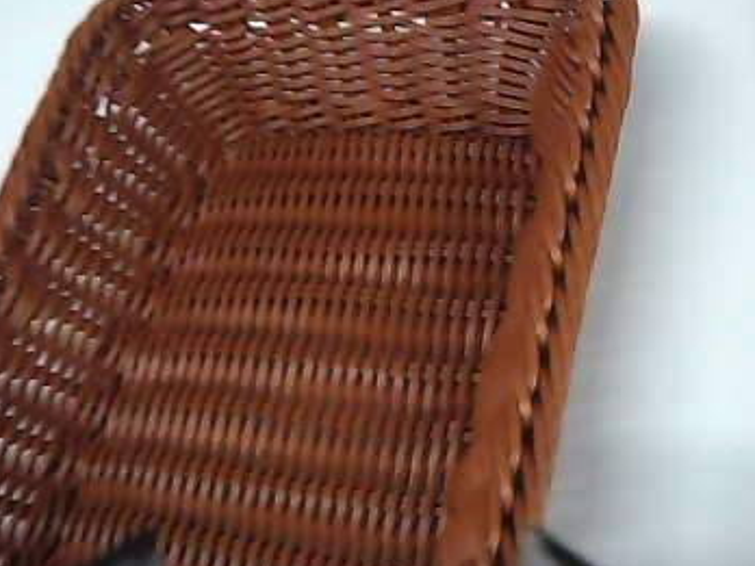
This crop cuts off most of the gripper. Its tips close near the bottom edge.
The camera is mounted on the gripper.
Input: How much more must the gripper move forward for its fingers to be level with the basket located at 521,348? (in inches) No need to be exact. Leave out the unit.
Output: 4
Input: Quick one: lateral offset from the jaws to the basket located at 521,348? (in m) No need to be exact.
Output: right 0.04
